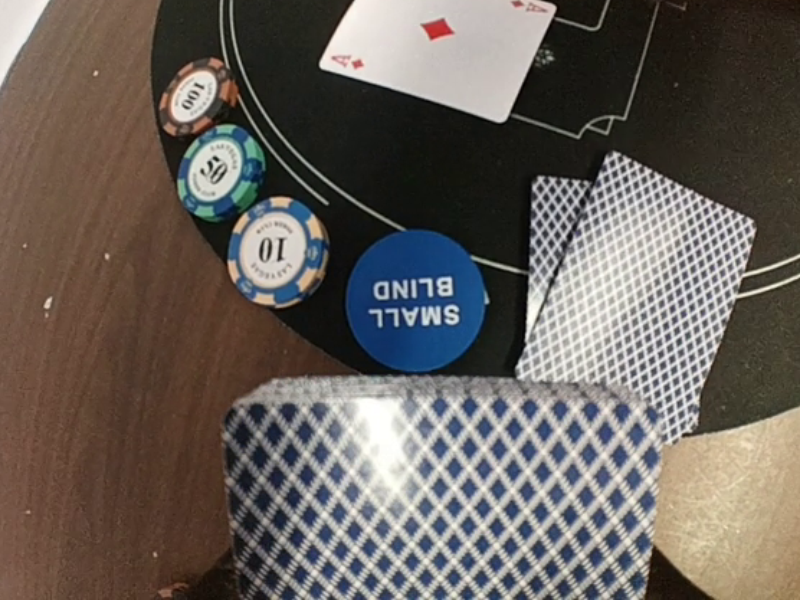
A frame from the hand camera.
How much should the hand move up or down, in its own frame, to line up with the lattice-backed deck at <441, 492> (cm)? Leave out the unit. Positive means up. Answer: 3.9
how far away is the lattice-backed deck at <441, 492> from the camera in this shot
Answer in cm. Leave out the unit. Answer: 5.5
